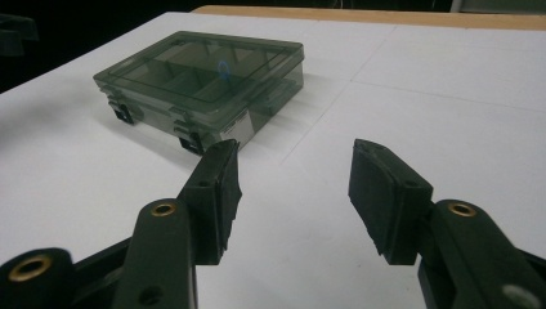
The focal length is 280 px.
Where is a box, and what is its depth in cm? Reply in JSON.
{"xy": [205, 90], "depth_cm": 25.5}
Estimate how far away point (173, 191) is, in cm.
22.8
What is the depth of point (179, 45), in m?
0.34
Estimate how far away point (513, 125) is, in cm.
21.2
